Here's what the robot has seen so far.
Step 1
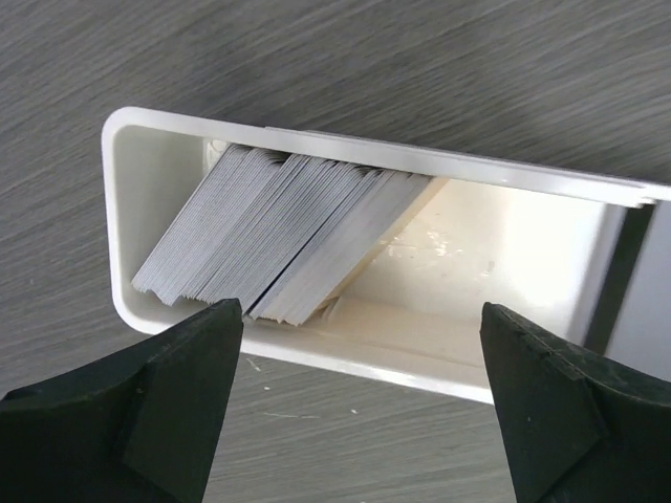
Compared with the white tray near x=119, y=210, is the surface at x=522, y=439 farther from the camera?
No
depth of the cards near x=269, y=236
Around 187 mm.
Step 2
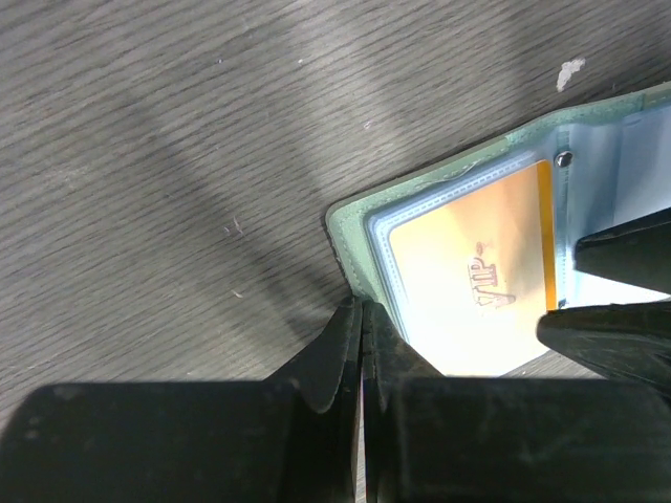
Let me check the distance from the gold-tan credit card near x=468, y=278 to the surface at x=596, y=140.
Around 58 mm.
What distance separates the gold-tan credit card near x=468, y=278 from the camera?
Roughly 147 mm.
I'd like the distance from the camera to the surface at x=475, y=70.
Looks like 119 mm.
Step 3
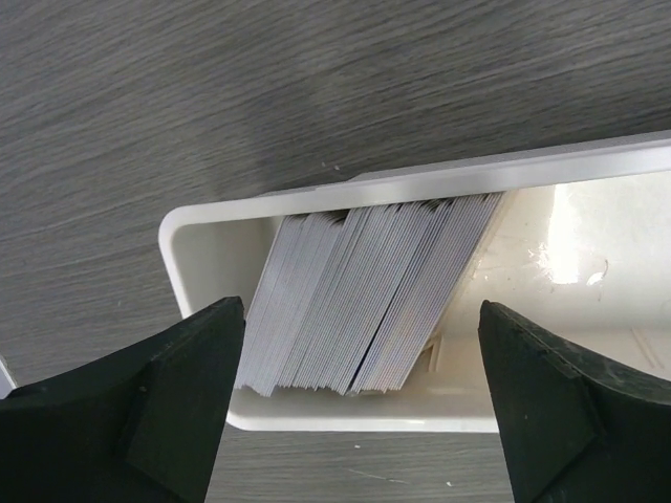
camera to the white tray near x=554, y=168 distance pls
120 mm, roughly.
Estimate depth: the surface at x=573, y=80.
Approximately 168 mm.
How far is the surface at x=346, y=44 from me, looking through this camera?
The depth is 191 mm.
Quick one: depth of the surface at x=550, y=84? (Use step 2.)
Depth: 128 mm.
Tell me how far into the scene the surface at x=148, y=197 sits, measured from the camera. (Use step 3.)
Roughly 250 mm.
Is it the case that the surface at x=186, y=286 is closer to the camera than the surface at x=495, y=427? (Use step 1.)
Yes
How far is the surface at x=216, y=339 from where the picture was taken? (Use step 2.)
Close to 142 mm.
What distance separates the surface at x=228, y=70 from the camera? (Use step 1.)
The depth is 227 mm.
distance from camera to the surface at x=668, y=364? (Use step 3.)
Looks like 166 mm.
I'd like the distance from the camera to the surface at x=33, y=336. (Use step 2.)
It's 124 mm away.
